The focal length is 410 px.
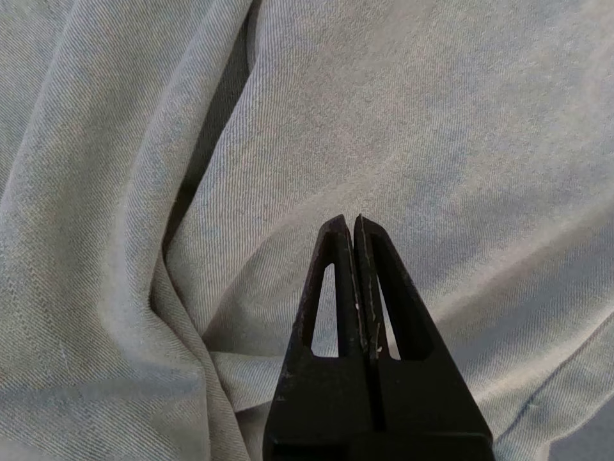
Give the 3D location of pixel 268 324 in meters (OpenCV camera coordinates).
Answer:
(-0.016, 0.040, 0.174)

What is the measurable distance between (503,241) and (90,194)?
0.570ft

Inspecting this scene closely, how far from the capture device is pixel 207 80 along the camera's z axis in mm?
157

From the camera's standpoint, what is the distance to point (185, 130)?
0.157 meters

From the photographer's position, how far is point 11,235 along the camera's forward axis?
14.7 cm

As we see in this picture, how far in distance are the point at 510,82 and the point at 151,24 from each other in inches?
5.94

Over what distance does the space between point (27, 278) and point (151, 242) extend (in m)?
0.044

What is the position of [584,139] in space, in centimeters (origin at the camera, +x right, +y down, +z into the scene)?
(12.4, -4.0, 17.9)

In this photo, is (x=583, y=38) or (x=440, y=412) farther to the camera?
(x=583, y=38)

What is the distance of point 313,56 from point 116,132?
0.275ft

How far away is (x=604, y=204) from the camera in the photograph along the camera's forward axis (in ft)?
0.602

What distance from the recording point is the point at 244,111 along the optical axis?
16.7 centimetres

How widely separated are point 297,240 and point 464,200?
0.248 ft

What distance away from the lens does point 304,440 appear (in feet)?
0.227

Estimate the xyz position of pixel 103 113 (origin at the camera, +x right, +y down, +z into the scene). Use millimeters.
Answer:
(-76, -44, 155)

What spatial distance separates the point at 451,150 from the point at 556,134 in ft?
0.153

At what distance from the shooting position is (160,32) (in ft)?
0.518

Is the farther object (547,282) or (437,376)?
(547,282)

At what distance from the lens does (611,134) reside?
7.07 inches

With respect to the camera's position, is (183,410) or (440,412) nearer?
(440,412)

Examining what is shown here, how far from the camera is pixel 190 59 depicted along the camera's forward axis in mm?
157
